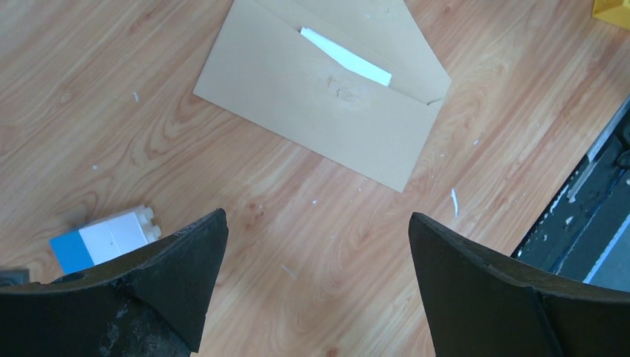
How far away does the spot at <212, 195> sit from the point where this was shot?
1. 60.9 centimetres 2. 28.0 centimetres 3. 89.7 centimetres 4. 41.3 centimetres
2
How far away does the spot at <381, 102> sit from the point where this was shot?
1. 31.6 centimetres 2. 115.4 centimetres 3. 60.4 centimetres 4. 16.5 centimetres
1
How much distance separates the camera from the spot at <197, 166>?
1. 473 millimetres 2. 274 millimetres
2
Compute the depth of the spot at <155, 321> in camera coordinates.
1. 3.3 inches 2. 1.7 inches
1
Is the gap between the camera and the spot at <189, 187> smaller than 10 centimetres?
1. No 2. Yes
1
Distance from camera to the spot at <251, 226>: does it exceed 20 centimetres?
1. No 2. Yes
2
